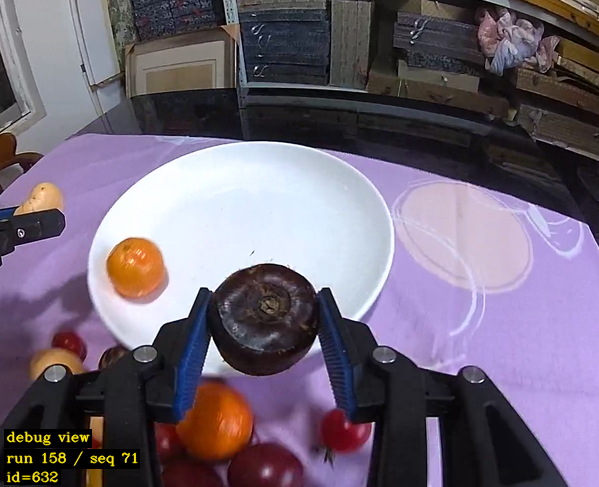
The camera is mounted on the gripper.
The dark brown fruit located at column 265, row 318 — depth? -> 4.2 inches.
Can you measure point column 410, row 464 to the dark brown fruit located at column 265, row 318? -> 2.8 inches.
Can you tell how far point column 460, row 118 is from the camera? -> 43.4 inches.
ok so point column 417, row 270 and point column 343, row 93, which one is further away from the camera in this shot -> Point column 343, row 93.
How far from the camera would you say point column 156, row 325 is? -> 8.2 inches.
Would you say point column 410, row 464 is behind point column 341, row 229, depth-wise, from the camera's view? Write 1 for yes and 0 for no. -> 0
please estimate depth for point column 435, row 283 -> 9.6 inches.
